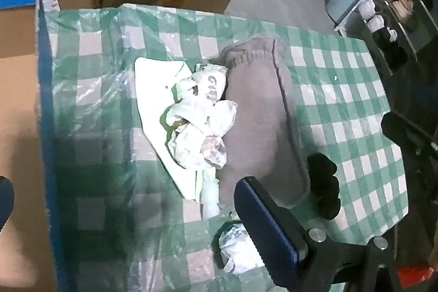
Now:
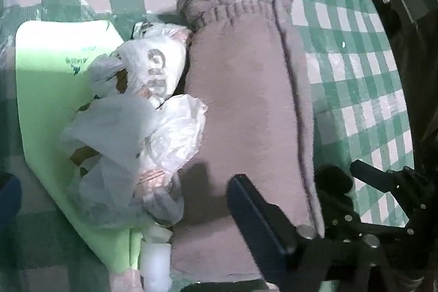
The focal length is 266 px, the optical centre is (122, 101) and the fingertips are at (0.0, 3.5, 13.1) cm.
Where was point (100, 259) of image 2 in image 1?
[179, 190]
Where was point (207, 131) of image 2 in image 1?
[237, 117]
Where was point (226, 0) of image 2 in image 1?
[247, 51]
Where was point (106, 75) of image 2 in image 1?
[187, 88]
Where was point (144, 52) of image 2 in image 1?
[206, 77]
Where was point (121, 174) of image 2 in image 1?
[198, 133]
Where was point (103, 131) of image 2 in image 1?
[189, 111]
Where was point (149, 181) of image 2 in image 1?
[208, 142]
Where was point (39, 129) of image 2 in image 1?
[149, 115]
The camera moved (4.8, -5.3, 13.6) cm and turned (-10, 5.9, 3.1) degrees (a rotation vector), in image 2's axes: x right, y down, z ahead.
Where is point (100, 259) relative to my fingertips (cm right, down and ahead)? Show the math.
Same point in image 1: (179, 190)
Lens distortion: too large to triangulate
Estimated depth ≈ 14.3 cm
Right of the camera ≈ -1.3 cm
Down from the camera ≈ 9.8 cm
From the fingertips = (right, down, depth) − fingertips = (-1.3, 9.8, 14.3) − (0.0, 3.5, 13.1) = (-1.3, 6.3, 1.2) cm
Between the fingers? no
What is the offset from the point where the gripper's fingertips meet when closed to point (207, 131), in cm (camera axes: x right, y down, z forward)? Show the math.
Same point in image 1: (237, 117)
Lens distortion: small
With the camera's turn undone = (237, 117) rotated by (10, -5.9, -3.1) degrees = (206, 65)
Disparity in y = 65 − 131 = -66 px
Pixels from centre = 65 − 101 = -36 px
Depth = (focal length × move down − pixels from centre × move ahead) ÷ disparity = (266 × (-5.3) − (-36) × 13.6) ÷ (-66) = (-1409.8 − (-489.6)) ÷ (-66) = -920.2 ÷ (-66) = 13.9 cm
Right of the camera ≈ 4.7 cm
Down from the camera ≈ 1.7 cm
From the fingertips = (right, down, depth) − fingertips = (4.7, 1.7, 13.9) − (0.0, 3.5, 13.1) = (4.7, -1.8, 0.8) cm
Between the fingers? maybe
